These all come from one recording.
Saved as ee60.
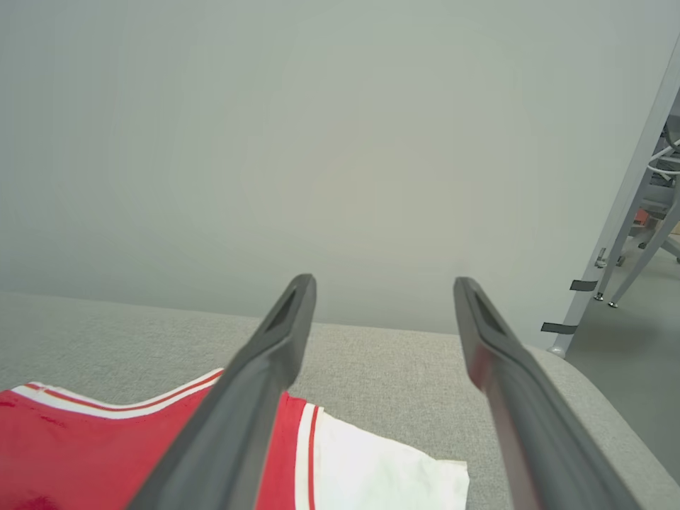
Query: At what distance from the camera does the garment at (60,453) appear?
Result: 235mm
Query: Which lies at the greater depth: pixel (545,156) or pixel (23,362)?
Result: pixel (545,156)
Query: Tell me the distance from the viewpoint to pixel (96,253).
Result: 659mm
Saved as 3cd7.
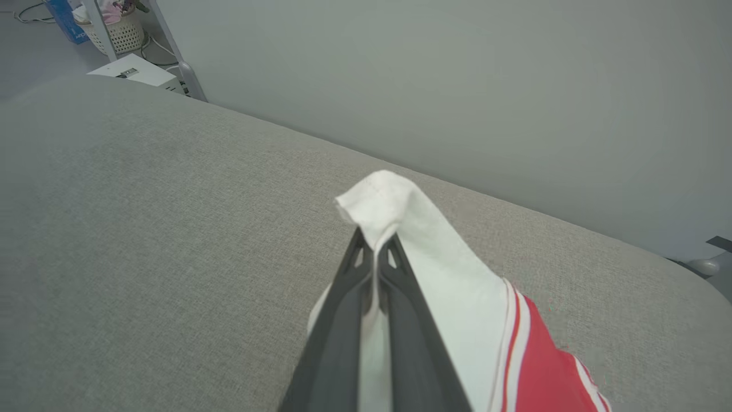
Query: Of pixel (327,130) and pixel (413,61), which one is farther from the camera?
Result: pixel (327,130)
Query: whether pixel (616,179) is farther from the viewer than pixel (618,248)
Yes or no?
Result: yes
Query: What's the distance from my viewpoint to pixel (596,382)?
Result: 219mm
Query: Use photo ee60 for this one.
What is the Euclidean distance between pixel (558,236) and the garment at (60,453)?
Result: 645mm
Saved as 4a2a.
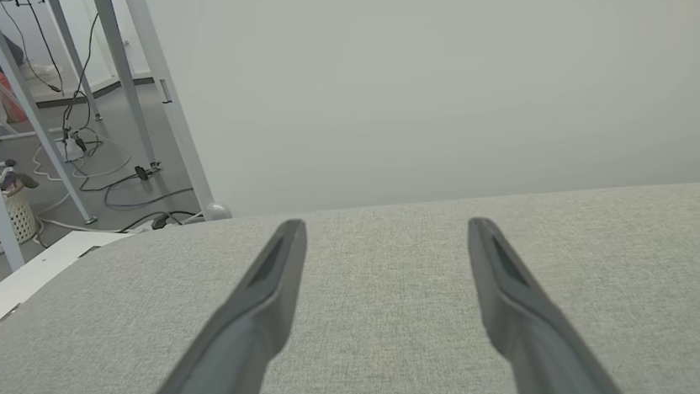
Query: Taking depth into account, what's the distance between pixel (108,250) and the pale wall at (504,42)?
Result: 517mm
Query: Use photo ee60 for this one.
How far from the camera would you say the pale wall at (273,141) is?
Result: 537mm
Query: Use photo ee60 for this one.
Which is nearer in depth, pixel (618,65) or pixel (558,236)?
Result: pixel (618,65)
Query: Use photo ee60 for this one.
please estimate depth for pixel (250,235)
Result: 607mm
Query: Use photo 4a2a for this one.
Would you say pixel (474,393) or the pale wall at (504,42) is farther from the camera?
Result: the pale wall at (504,42)
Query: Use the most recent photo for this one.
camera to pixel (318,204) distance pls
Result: 683mm
